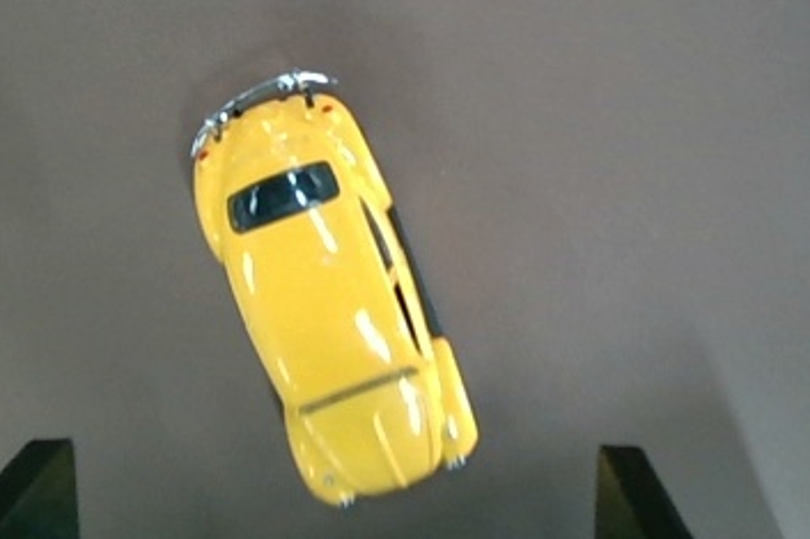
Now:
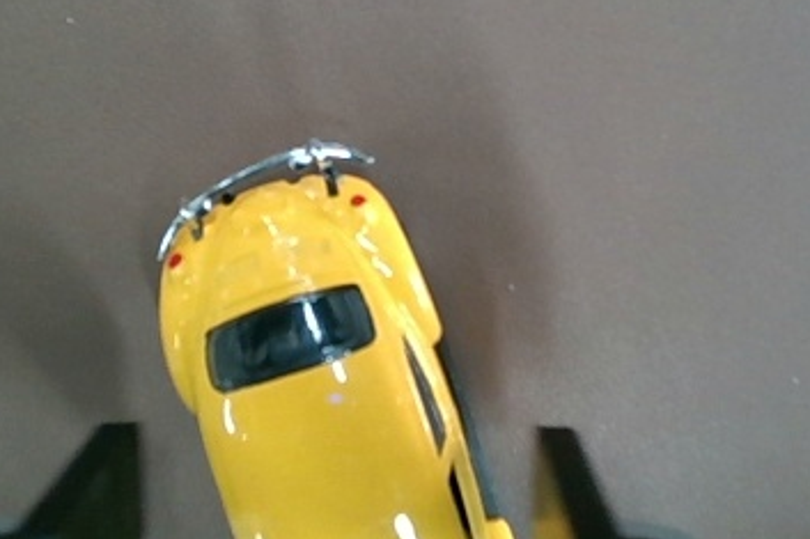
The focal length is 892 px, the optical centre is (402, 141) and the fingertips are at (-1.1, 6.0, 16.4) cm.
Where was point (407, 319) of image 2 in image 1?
[364, 188]
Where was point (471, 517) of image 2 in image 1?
[413, 318]
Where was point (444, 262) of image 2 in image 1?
[391, 154]
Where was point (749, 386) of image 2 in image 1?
[622, 241]
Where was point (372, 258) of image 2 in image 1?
[338, 146]
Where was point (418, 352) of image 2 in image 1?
[372, 208]
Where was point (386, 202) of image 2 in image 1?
[347, 111]
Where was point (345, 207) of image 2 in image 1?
[318, 114]
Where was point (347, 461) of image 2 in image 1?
[322, 274]
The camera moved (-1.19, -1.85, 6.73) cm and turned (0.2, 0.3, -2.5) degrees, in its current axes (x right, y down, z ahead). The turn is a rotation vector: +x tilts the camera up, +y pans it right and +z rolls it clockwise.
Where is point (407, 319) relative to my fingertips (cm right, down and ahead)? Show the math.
Match in image 1: (364, 188)
Lens distortion: small
Without the rotation = (364, 188) rotated by (-0.2, -0.3, 2.5) degrees = (357, 189)
Disparity in y = 189 - 319 = -130 px
Pixels from centre = 189 - 141 = 48 px
Depth = (focal length * move down - pixels from centre * move ahead) / disparity = (892 * (-1.85) - 48 * 6.73) / (-130) = (-1650.2 - 323.04) / (-130) = -1973.24 / (-130) = 15.2 cm
Right of the camera = (x - centre x) * depth / focal length = (407 - 402) * 15.2 / 892 = 0.1 cm
Down from the camera = (y - centre y) * depth / focal length = (319 - 141) * 15.2 / 892 = 3.0 cm
From the fingertips = (right, down, depth) - fingertips = (0.1, 3.0, 15.2) - (-1.1, 6.0, 16.4) = (1.2, -3.0, -1.2) cm
Between the fingers? no
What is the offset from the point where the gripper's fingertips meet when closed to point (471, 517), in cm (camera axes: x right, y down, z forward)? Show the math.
Match in image 1: (413, 318)
Lens distortion: small
Without the rotation = (413, 318) rotated by (-0.2, -0.3, 2.5) degrees = (401, 321)
Disparity in y = 321 - 517 = -196 px
Pixels from centre = 321 - 141 = 180 px
Depth = (focal length * move down - pixels from centre * move ahead) / disparity = (892 * (-1.85) - 180 * 6.73) / (-196) = (-1650.2 - 1211.4) / (-196) = -2861.6 / (-196) = 14.6 cm
Right of the camera = (x - centre x) * depth / focal length = (471 - 402) * 14.6 / 892 = 1.1 cm
Down from the camera = (y - centre y) * depth / focal length = (517 - 141) * 14.6 / 892 = 6.2 cm
From the fingertips = (right, down, depth) - fingertips = (1.1, 6.2, 14.6) - (-1.1, 6.0, 16.4) = (2.2, 0.2, -1.8) cm
Between the fingers? maybe
